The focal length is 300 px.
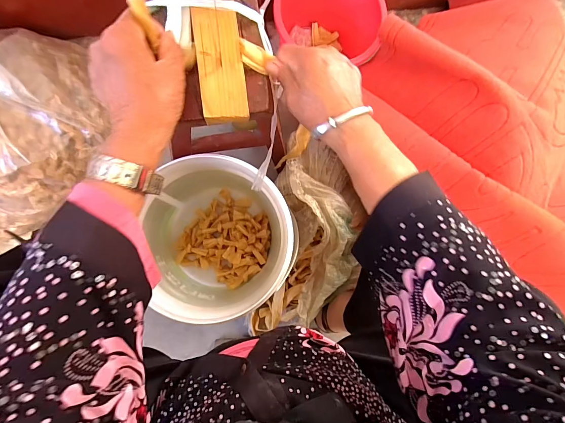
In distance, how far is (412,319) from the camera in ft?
0.812

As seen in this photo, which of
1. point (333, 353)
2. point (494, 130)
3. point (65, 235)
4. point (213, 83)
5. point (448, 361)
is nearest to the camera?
point (65, 235)

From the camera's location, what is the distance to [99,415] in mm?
202

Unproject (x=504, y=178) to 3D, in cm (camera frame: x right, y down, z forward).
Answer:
(35.5, -5.2, 48.4)

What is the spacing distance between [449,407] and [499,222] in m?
0.344

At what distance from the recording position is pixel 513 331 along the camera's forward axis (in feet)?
0.682

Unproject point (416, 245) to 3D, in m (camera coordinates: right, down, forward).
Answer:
(0.112, 0.029, 0.253)

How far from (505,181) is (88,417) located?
589 mm

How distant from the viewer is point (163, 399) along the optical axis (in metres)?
0.340

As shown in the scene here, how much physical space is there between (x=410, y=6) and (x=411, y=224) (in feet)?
2.679

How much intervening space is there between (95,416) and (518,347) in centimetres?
28.8

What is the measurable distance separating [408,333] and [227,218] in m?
0.516

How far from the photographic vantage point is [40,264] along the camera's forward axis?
203 mm

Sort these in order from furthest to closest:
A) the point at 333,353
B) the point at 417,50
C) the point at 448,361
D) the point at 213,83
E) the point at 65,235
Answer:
the point at 417,50, the point at 333,353, the point at 213,83, the point at 448,361, the point at 65,235

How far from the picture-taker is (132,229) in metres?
0.242

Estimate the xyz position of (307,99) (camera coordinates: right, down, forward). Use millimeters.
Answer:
(24, -105, 285)

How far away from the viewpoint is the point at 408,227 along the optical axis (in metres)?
0.257

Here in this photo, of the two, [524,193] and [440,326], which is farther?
[524,193]

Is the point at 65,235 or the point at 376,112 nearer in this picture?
the point at 65,235

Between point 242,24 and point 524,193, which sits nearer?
point 242,24

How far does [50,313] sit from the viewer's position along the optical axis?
19.5 centimetres

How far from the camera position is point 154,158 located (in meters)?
0.248

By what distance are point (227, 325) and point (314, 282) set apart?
254 mm
